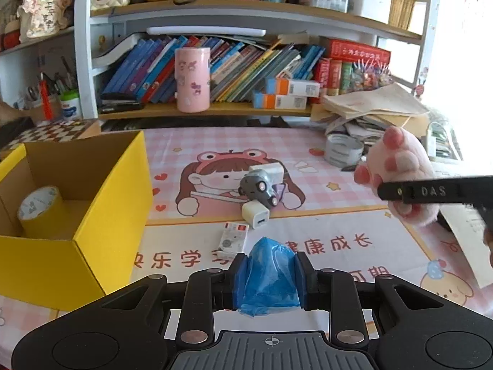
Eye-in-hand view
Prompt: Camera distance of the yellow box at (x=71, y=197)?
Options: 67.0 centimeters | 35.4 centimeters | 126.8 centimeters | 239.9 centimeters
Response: 35.4 centimeters

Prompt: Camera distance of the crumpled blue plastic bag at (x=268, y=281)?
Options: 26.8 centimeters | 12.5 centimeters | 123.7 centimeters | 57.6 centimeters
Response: 12.5 centimeters

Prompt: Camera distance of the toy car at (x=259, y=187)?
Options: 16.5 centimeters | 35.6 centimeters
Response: 35.6 centimeters

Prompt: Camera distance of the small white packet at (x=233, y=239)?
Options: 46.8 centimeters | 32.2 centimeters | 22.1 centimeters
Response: 32.2 centimeters

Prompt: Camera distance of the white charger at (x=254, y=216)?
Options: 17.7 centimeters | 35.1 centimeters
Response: 35.1 centimeters

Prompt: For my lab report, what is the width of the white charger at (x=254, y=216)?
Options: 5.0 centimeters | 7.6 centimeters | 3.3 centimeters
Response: 3.3 centimeters

